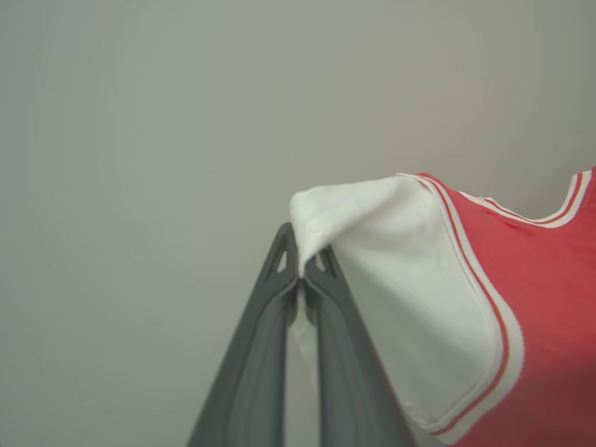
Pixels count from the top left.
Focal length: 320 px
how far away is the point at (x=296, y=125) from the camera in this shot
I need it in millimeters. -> 311
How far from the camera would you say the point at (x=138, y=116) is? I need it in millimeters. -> 289
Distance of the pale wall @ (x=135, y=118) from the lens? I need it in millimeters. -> 289
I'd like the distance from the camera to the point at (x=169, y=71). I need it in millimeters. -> 281
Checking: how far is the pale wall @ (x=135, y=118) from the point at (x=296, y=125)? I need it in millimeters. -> 156
